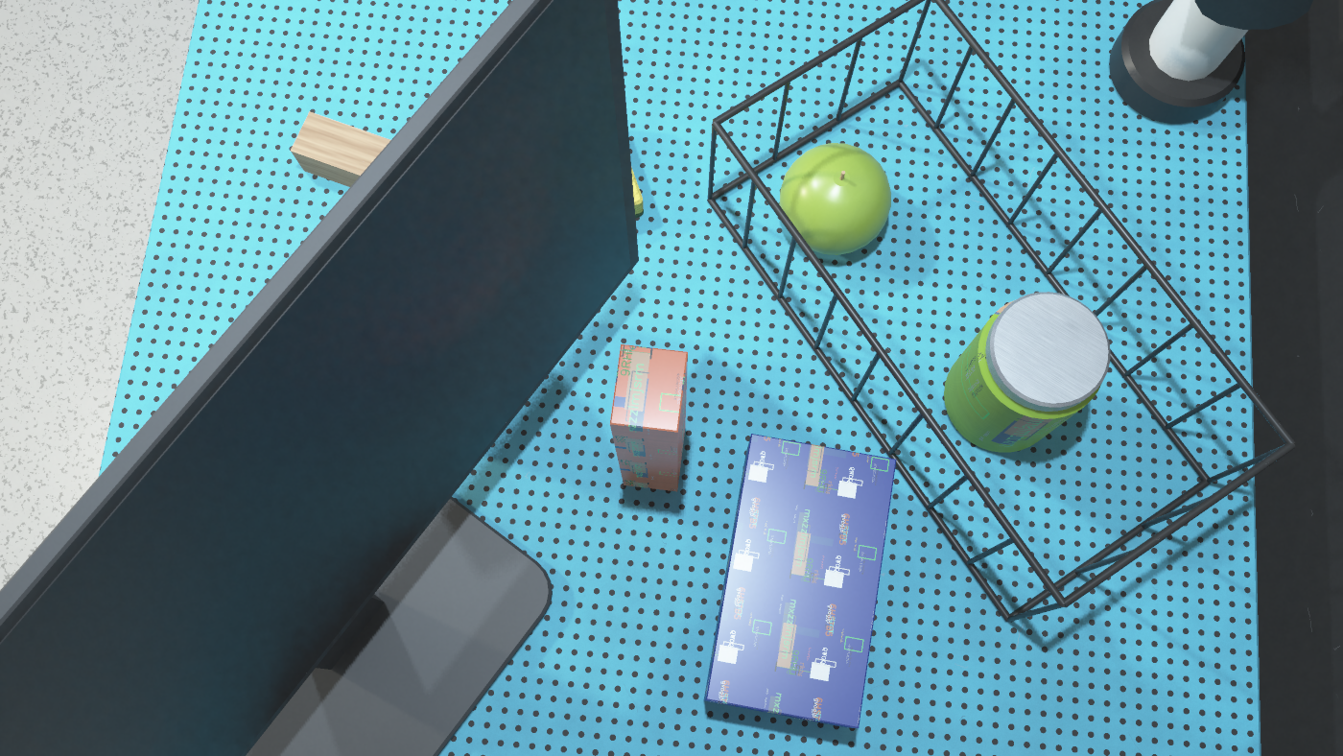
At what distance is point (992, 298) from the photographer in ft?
3.01

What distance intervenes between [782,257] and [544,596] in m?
0.29

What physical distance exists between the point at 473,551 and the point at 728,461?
0.18 metres

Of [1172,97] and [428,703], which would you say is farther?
[1172,97]

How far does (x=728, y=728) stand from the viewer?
2.766 ft

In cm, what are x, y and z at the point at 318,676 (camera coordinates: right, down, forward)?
(-23.3, 19.7, 84.3)

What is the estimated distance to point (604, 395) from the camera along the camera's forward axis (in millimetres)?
901

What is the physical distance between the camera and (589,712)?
2.776 feet

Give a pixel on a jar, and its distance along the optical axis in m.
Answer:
(1026, 371), 0.770 m

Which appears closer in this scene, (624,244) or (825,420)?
(624,244)

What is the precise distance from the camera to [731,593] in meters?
0.80

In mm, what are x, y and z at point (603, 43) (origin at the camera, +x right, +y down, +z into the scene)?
(-29, -143, 544)

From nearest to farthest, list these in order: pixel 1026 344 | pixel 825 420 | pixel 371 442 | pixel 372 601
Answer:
pixel 371 442
pixel 1026 344
pixel 372 601
pixel 825 420

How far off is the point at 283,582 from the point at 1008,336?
442mm

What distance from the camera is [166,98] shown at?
1833 millimetres

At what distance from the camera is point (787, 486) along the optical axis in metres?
0.82

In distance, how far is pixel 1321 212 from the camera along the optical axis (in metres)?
1.01

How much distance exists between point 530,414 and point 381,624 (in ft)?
0.57
